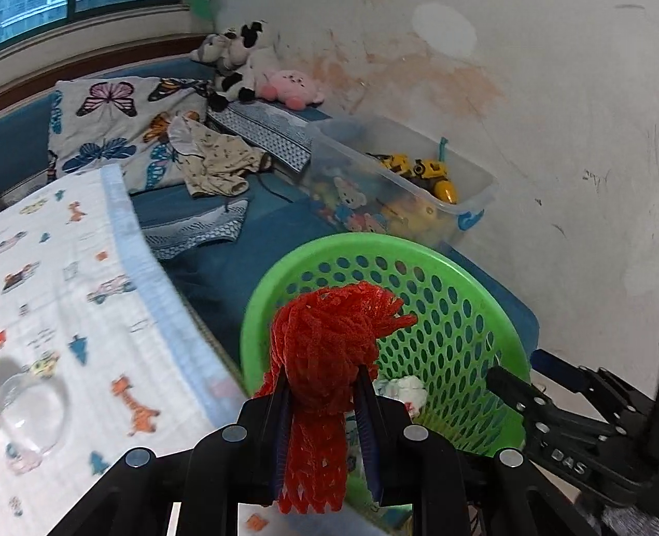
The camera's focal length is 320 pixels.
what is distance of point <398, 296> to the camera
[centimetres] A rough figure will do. 38 centimeters
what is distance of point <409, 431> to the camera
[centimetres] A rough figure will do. 7 centimeters
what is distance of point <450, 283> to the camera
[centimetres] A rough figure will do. 35 centimeters
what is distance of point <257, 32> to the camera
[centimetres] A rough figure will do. 90 centimeters
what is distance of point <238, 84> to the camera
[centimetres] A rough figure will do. 99 centimeters
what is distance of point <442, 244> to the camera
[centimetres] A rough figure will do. 73 centimeters
